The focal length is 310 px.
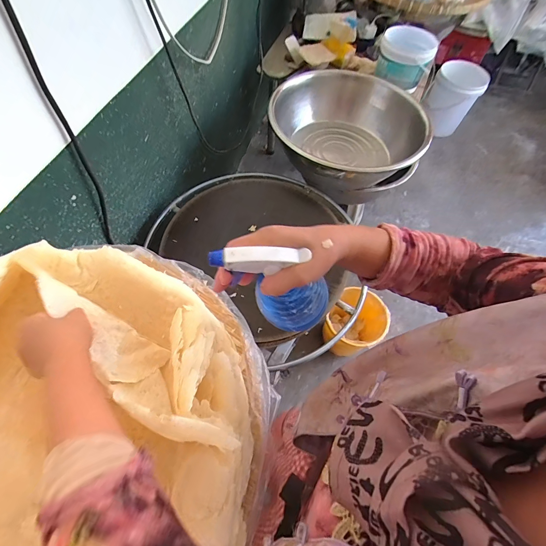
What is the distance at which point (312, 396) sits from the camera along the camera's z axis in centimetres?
40.0

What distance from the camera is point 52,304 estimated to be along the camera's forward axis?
384mm

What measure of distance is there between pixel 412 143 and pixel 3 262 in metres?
1.371

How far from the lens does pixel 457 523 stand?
15.1cm

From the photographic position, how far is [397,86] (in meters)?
1.285

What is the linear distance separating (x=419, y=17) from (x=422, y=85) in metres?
0.282

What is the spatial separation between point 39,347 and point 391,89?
149.0cm

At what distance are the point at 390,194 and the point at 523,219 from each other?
72.5cm

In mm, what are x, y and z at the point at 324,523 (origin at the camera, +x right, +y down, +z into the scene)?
(41, 200, 246)

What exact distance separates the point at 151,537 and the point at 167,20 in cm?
222.1

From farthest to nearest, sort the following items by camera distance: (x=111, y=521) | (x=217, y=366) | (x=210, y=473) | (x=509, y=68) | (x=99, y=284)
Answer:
(x=509, y=68) → (x=99, y=284) → (x=217, y=366) → (x=210, y=473) → (x=111, y=521)

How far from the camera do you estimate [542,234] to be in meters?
1.611

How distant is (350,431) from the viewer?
0.735 ft

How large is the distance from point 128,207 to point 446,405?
1.014 meters

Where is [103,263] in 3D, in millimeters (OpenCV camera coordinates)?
(-250, -15, 455)

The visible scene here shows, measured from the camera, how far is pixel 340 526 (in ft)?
0.760

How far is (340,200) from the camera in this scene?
131.8cm

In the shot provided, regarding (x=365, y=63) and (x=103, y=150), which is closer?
(x=103, y=150)

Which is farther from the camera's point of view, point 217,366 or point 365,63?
point 365,63

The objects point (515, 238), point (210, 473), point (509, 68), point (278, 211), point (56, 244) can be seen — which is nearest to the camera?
point (210, 473)

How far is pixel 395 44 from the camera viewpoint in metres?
1.327

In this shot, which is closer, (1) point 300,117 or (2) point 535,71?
(1) point 300,117

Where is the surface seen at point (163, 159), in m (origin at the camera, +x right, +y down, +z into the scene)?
(-0.397, -0.411, 1.120)
